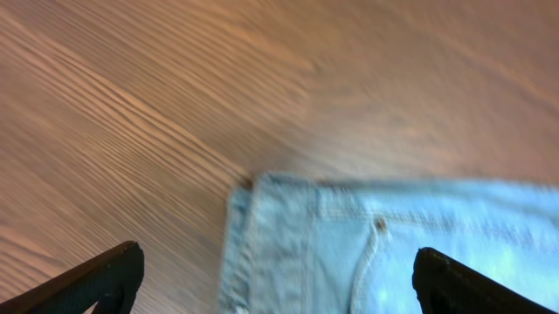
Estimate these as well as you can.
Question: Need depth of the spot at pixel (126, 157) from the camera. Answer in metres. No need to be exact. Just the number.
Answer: 0.27

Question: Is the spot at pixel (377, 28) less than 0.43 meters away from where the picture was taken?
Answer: yep

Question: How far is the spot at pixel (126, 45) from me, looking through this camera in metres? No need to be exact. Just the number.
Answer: 0.28

